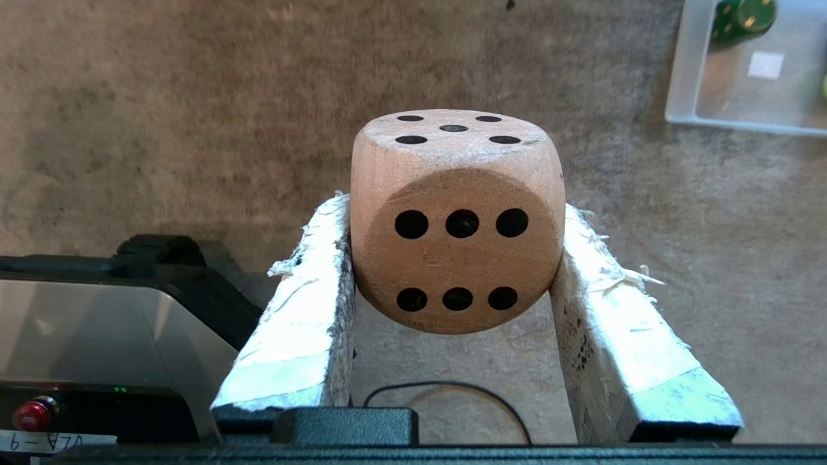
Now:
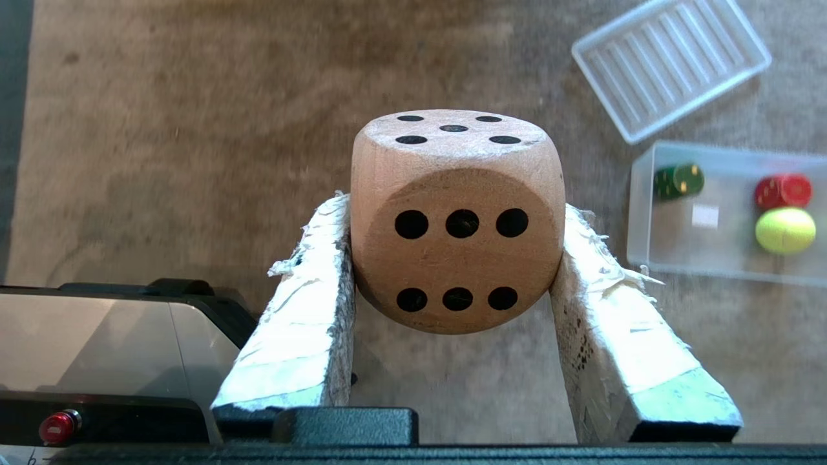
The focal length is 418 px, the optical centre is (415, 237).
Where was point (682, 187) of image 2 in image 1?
[748, 23]
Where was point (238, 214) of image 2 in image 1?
[216, 64]
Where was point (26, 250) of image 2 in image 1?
out of view
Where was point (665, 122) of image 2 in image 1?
out of view
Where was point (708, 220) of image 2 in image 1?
[768, 71]
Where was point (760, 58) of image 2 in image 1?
out of view
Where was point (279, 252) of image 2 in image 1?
[266, 109]
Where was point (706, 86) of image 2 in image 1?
out of view
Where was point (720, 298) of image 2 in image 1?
[765, 164]
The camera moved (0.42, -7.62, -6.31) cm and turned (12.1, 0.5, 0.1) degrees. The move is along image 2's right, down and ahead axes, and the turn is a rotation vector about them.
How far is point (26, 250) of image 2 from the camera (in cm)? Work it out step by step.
Same point in image 1: out of view, so can't triangulate
Estimated depth ≈ 66.2 cm
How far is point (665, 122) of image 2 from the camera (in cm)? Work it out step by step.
Same point in image 1: out of view, so can't triangulate
Estimated depth ≈ 66.0 cm
